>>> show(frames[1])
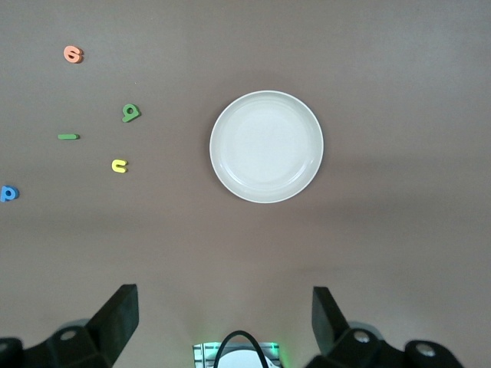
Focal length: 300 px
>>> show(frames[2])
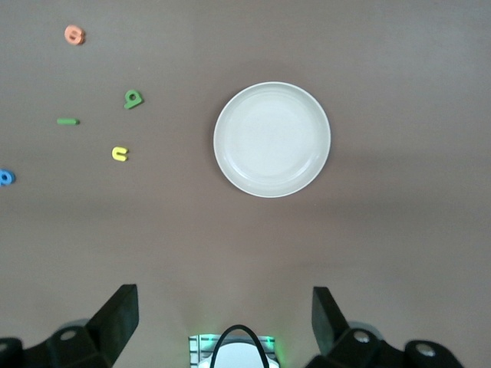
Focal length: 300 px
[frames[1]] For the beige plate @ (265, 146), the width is 199 mm.
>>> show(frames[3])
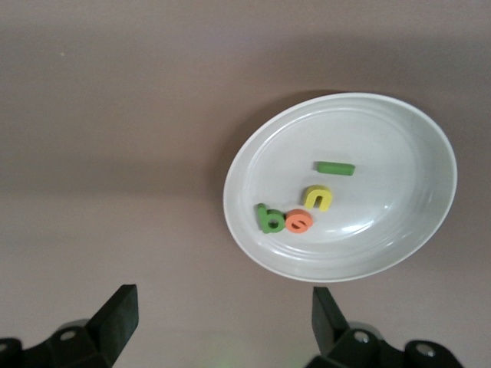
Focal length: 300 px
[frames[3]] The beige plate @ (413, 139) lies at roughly 238 mm from the camera.
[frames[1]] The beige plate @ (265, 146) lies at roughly 533 mm from the camera.
